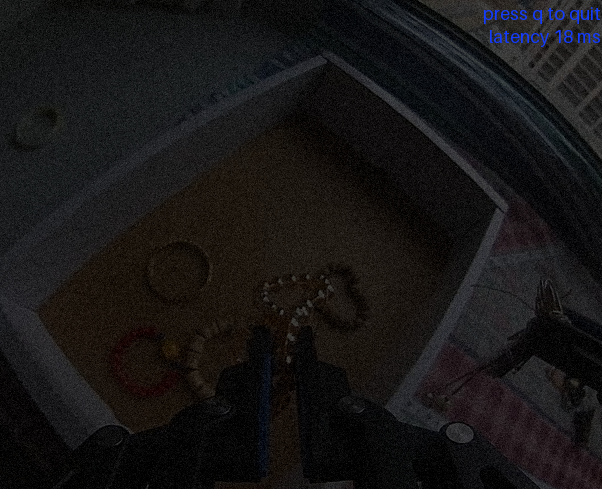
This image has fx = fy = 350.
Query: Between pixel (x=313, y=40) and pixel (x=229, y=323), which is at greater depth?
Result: pixel (x=313, y=40)
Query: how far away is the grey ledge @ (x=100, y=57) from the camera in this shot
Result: 451 mm
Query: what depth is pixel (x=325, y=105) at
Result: 460 mm
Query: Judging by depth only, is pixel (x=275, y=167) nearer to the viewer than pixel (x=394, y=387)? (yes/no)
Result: no
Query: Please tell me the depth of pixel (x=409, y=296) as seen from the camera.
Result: 401 mm
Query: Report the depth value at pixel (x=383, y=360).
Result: 357 mm
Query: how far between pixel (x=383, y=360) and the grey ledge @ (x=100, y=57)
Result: 611 mm
